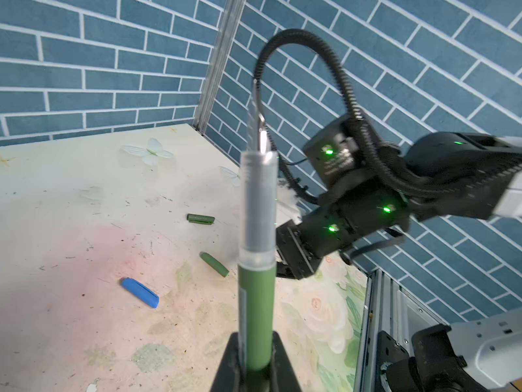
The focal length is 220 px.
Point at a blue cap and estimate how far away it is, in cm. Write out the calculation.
Position in the image: (131, 285)
Endpoints: (124, 279), (158, 304)
Size in pixels = sqrt((158 - 124)**2 + (304 - 279)**2) = 42 px
Physical size ~ 6.0 cm
Distance = focal length * physical size / size in pixels = 220 * 6.0 / 42 = 31.4 cm
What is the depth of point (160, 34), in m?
0.483
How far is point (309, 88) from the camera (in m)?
0.571
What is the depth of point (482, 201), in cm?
17.4
